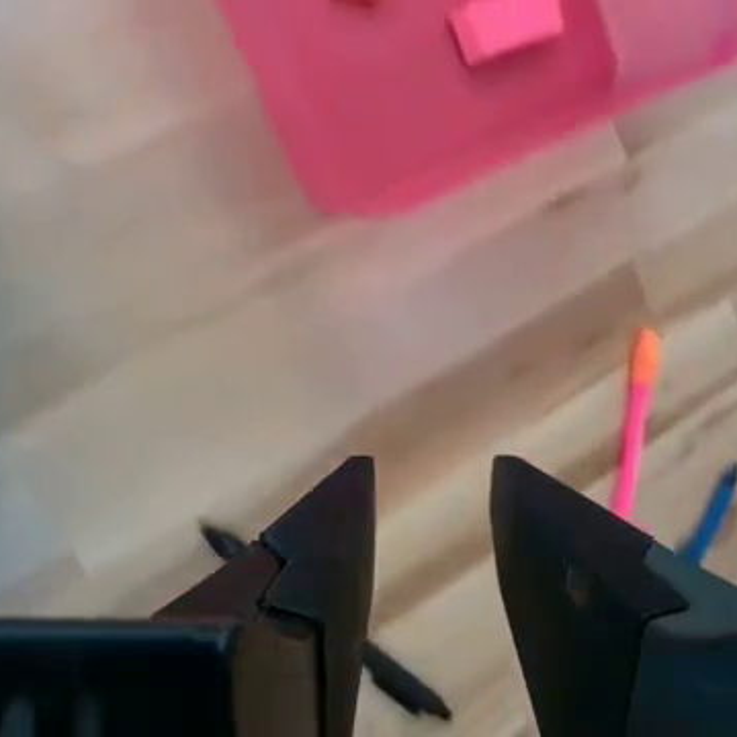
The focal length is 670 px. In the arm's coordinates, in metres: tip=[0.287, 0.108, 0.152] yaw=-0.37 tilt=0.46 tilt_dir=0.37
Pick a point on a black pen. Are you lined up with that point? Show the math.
Black pen: at (394, 678)
Where the gripper would land: (267, 405)
Gap right in the picture ≈ 0.054 m
Gap up in the picture ≈ -0.123 m
Picture right, in the arm's axes = (cos(yaw), sin(yaw)) = (cos(-0.37), sin(-0.37)) = (0.932, -0.362)
Picture up, in the arm's axes = (-sin(yaw), cos(yaw)) = (0.362, 0.932)
Move = gap right × picture right + gap up × picture up = 0.054 × (0.932, -0.362) + (-0.123) × (0.362, 0.932) = (0.006, -0.134) m
Goal = tip + move = (0.287, 0.108) + (0.006, -0.134) = (0.293, -0.026) m
Length of the move = √(0.006² + (-0.134)²) = 0.134 m
Lined up (within 0.02 m)? 0.134 ≥ 0.02, so no
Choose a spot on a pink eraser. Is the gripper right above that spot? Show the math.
Pink eraser: at (482, 31)
Where the gripper would land: (267, 405)
Gap right in the picture ≈ 0.090 m
Gap up in the picture ≈ 0.157 m
Picture right, in the arm's axes = (cos(yaw), sin(yaw)) = (cos(-0.37), sin(-0.37)) = (0.932, -0.362)
Picture up, in the arm's axes = (-sin(yaw), cos(yaw)) = (0.362, 0.932)
Move = gap right × picture right + gap up × picture up = 0.090 × (0.932, -0.362) + 0.157 × (0.362, 0.932) = (0.141, 0.114) m
Goal = tip + move = (0.287, 0.108) + (0.141, 0.114) = (0.428, 0.222) m
Length of the move = √(0.141² + 0.114²) = 0.181 m
Lined up (within 0.02 m)? 0.181 ≥ 0.02, so no
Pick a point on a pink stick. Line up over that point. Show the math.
Pink stick: at (639, 389)
Where the gripper would land: (267, 405)
Gap right in the picture ≈ 0.183 m
Gap up in the picture ≈ 0.002 m
Picture right, in the arm's axes = (cos(yaw), sin(yaw)) = (cos(-0.37), sin(-0.37)) = (0.932, -0.362)
Picture up, in the arm's axes = (-sin(yaw), cos(yaw)) = (0.362, 0.932)
Move = gap right × picture right + gap up × picture up = 0.183 × (0.932, -0.362) + 0.002 × (0.362, 0.932) = (0.171, -0.064) m
Goal = tip + move = (0.287, 0.108) + (0.171, -0.064) = (0.458, 0.044) m
Length of the move = √(0.171² + (-0.064)²) = 0.183 m
Lined up before the move (within 0.02 m)? 0.183 ≥ 0.02, so no
